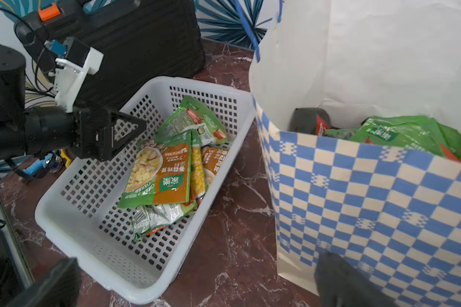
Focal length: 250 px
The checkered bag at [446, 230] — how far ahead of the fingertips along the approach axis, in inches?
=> 2.0 inches along the approach axis.
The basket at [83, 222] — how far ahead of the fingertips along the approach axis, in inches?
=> 10.6 inches along the approach axis.
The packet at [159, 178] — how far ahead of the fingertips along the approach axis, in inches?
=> 11.8 inches along the approach axis.
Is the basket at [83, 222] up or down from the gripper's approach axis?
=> You'd move down.
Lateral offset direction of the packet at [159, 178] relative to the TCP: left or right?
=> For the packet at [159, 178], it's left.
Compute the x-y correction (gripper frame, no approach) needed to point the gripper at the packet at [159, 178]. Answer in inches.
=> It's 2.8 inches left and 7.8 inches down.
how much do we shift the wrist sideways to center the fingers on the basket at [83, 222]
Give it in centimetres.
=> My estimate is 21.1 centimetres left.
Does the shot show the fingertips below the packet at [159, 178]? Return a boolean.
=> True.
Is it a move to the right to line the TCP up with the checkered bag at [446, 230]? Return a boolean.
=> true
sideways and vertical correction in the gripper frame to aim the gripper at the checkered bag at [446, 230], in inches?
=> You'd move 6.1 inches right and 1.5 inches down.
